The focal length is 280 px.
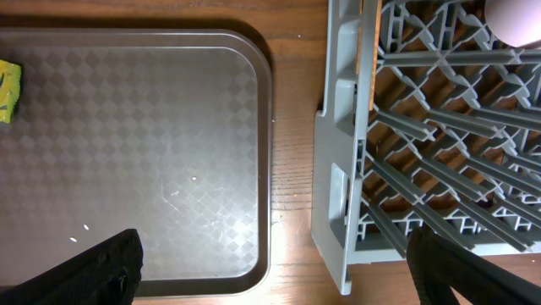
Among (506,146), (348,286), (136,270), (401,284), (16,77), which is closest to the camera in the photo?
(136,270)

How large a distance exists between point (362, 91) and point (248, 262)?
25.4 centimetres

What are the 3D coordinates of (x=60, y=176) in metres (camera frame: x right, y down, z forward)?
(-0.224, 0.027, 0.293)

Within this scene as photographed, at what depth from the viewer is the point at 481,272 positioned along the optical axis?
6.4 centimetres

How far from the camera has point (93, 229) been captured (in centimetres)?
31.4

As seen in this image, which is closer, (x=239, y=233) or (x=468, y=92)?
(x=468, y=92)

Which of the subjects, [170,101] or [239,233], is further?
[239,233]

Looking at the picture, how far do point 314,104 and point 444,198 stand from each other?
191 millimetres

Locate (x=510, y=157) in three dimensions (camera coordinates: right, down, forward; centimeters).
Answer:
(26.2, 0.6, 29.2)

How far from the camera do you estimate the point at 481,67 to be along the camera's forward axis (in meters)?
0.262

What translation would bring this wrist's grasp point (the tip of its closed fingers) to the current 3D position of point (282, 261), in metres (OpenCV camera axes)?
(0.019, 0.104, 0.251)

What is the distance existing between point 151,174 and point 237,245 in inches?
5.13

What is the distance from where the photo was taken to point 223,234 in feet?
1.070

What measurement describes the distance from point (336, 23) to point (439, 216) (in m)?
0.230

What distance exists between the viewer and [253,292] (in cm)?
35.7

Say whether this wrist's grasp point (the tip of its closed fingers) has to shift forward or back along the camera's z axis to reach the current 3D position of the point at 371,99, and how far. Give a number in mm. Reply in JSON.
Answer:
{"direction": "forward", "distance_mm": 98}

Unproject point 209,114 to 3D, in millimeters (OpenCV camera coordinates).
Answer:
(-60, -37, 282)

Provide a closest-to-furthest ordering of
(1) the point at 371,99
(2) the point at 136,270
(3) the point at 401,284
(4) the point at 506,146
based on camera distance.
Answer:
(2) the point at 136,270, (1) the point at 371,99, (4) the point at 506,146, (3) the point at 401,284

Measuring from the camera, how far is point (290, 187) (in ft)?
1.035

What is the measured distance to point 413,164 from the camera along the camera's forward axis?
0.972 ft

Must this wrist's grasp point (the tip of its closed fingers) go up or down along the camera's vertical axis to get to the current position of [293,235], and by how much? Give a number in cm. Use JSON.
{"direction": "down", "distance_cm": 6.7}

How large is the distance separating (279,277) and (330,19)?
0.301 metres

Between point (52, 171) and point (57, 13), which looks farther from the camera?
point (52, 171)

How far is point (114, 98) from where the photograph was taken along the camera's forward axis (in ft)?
0.891

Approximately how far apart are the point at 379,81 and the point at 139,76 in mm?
237

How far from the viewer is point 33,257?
32.1cm

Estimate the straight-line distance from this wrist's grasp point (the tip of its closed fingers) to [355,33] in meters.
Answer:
0.170
